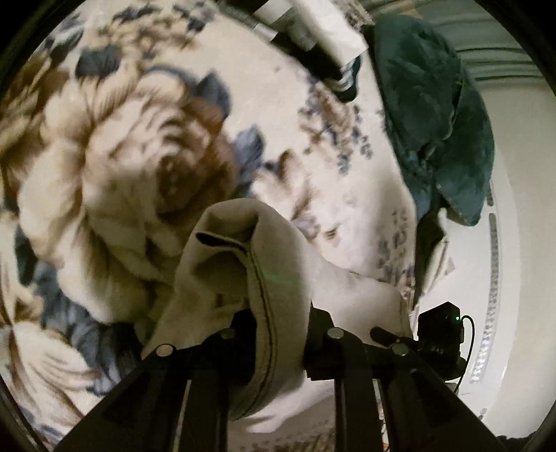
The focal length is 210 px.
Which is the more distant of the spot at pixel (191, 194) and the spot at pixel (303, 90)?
The spot at pixel (303, 90).
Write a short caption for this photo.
Robot gripper over fabric on a floral surface
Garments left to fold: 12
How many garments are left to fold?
There are 12 garments left to fold.
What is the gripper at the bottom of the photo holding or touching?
It appears to be touching or gripping a pale, bunched-up piece of cloth.
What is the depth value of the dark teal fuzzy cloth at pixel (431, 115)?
365 mm.
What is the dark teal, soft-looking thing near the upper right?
A piece of crumpled cloth
